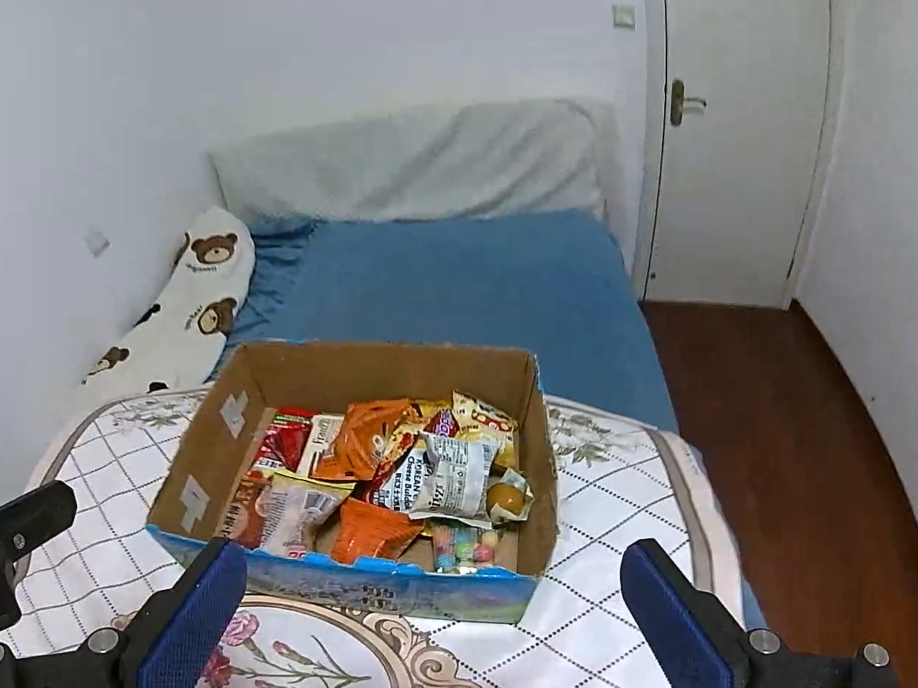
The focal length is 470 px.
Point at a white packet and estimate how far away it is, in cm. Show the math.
Location: (454, 491)
Edge pixels: (449, 518), (458, 438)
Apparent span = √((458 - 449)² + (518 - 438)²) = 81 px
Actual span ≈ 6.8 cm
Depth = focal length · actual span / apparent span = 470 · 6.8 / 81 = 39.5 cm
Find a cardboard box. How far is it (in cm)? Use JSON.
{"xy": [266, 376], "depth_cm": 49.1}
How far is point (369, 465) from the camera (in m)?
0.40
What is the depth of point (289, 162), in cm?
143.7
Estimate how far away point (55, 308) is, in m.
0.87
